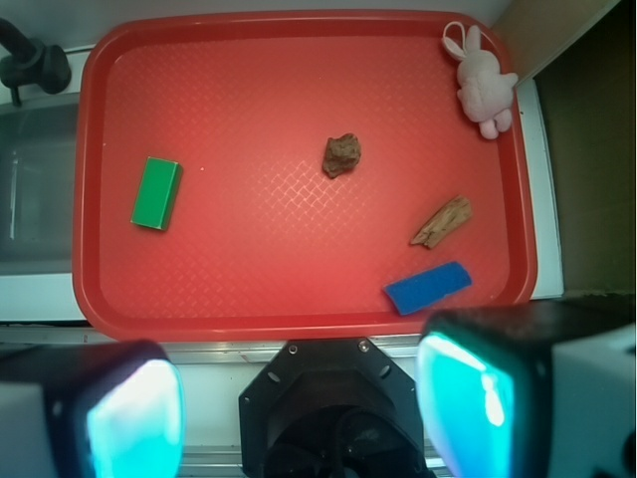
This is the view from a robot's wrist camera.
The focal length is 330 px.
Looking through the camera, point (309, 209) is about 30 cm away.
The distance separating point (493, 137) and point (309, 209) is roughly 19 cm.
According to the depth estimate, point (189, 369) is 28 cm from the camera.
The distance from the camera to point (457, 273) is 28 cm.
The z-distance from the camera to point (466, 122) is 31 cm.
